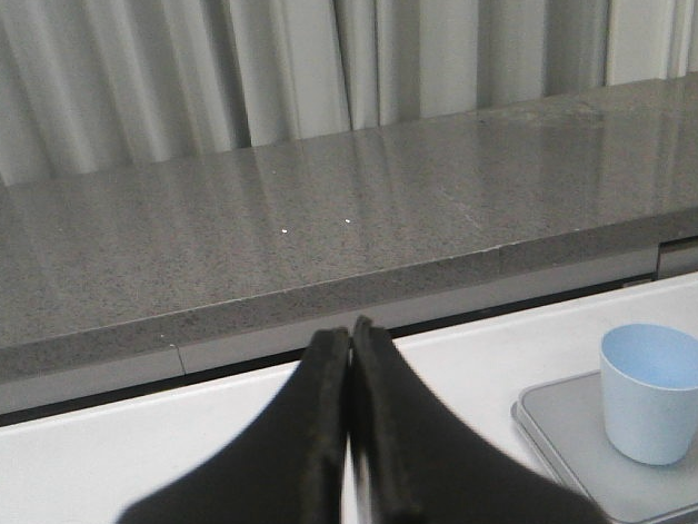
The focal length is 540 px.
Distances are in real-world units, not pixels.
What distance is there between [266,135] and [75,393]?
0.70 metres

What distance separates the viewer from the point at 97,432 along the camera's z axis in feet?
1.86

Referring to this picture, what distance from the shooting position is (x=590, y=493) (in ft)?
1.32

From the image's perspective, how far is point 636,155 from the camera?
0.82m

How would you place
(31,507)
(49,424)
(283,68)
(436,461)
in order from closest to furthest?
(436,461) → (31,507) → (49,424) → (283,68)

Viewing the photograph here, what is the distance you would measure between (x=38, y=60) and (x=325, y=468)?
1.16m

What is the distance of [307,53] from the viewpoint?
108.2 cm

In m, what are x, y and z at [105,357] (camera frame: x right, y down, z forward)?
(-0.256, 0.100, 0.580)

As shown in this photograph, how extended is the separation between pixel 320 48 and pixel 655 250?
72.2cm

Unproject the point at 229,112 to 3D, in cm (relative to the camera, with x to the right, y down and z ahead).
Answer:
(-24.7, -30.8, 111.7)

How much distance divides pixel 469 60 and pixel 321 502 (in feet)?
4.00

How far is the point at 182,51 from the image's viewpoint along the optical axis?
105.7 centimetres

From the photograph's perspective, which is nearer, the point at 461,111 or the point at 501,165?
the point at 501,165

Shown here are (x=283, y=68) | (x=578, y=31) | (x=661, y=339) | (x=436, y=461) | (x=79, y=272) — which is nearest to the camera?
(x=436, y=461)

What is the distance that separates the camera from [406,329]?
2.142ft

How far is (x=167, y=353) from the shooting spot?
1.955 ft

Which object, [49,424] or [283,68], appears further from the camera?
[283,68]

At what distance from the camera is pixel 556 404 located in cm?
48.0

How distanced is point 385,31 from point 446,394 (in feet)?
2.63

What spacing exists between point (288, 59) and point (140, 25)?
0.916ft

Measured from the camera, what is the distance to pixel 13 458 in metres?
0.55

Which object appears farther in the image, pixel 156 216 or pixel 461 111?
pixel 461 111

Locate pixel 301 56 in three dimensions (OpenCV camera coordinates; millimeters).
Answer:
(-95, -414, 1083)
